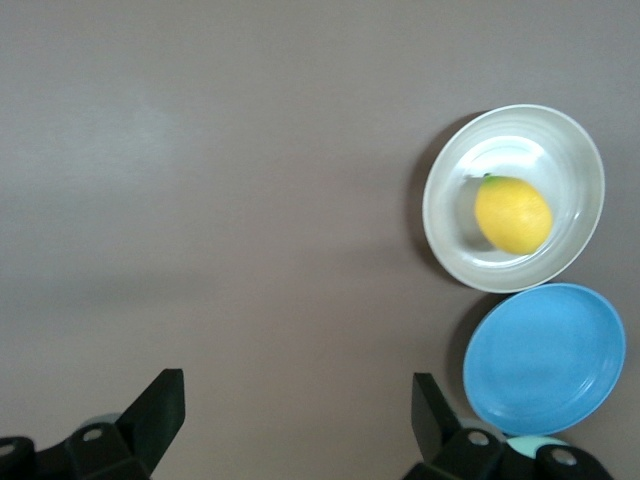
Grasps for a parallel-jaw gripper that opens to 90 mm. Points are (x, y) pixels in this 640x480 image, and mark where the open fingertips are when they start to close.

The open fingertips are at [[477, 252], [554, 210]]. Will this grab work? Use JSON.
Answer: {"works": true}

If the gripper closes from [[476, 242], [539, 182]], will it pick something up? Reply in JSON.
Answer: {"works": true}

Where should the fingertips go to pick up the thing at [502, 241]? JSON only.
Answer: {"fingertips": [[475, 243], [545, 190]]}

